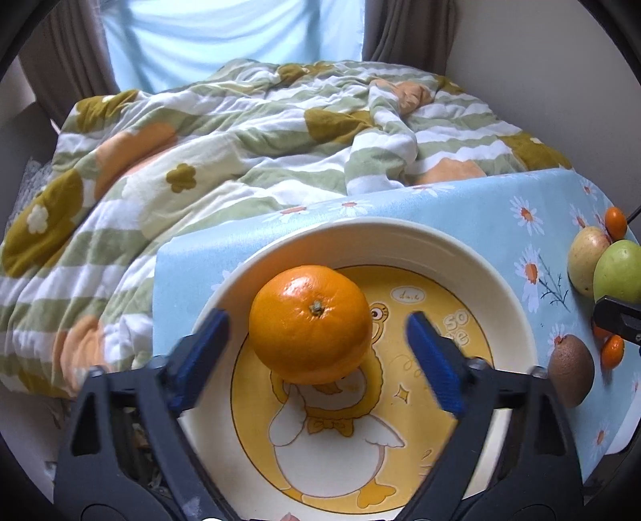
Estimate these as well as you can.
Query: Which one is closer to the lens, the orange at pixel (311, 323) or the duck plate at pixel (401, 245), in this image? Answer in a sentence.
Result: Of the orange at pixel (311, 323) and the duck plate at pixel (401, 245), the lower depth value goes to the orange.
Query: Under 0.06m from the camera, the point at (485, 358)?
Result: no
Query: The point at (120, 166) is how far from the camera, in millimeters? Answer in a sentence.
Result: From where the picture was taken, the point at (120, 166) is about 429mm away.
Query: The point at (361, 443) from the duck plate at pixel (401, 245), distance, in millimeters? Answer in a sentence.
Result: As the crow flies, the point at (361, 443) to the duck plate at pixel (401, 245) is 119mm.
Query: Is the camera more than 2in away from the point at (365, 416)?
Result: yes
